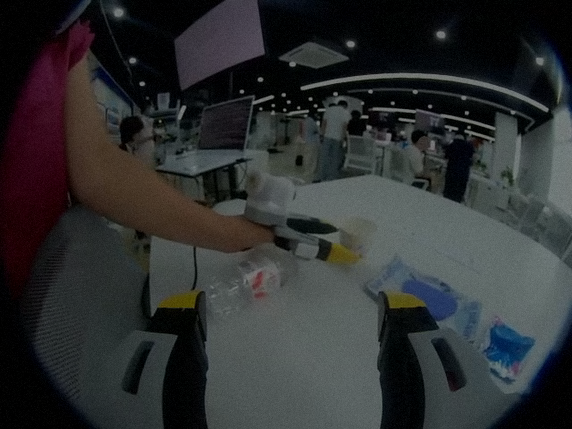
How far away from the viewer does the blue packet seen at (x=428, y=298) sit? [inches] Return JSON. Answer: {"value_in": 8.5}
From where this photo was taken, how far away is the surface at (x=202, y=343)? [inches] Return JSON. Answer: {"value_in": 2.9}
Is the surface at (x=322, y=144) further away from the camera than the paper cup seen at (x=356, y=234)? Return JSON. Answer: {"value": true}
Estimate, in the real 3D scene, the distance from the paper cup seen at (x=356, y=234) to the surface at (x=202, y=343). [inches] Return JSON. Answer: {"value_in": 10.7}
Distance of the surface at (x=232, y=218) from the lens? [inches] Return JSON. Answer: {"value_in": 10.2}
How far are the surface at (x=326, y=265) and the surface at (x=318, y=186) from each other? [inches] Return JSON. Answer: {"value_in": 21.1}
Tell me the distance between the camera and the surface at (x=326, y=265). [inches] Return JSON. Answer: {"value_in": 13.4}
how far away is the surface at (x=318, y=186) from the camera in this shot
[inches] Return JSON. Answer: {"value_in": 32.6}
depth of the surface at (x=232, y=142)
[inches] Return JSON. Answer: {"value_in": 27.2}
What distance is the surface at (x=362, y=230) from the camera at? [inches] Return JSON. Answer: {"value_in": 12.7}
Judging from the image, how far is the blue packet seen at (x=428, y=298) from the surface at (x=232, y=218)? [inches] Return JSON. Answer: {"value_in": 12.9}
